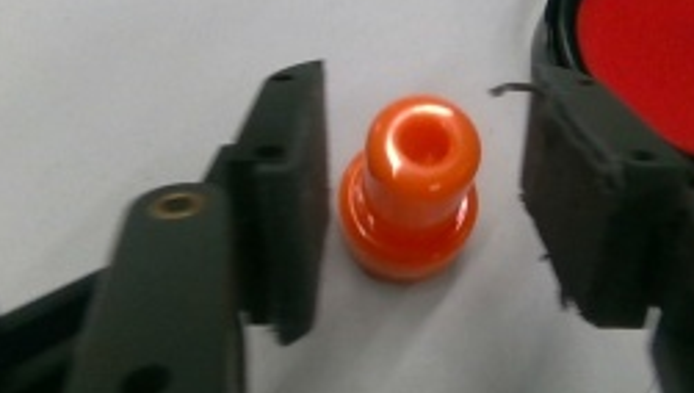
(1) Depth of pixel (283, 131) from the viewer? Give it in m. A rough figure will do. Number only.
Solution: 0.08
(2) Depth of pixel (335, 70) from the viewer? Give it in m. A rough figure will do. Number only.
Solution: 0.14
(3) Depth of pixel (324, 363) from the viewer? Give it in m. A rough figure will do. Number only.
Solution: 0.11
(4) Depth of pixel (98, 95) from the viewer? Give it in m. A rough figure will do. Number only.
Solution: 0.13
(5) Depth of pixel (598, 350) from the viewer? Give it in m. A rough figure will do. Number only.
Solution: 0.11
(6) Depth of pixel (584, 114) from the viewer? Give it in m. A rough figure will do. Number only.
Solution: 0.08
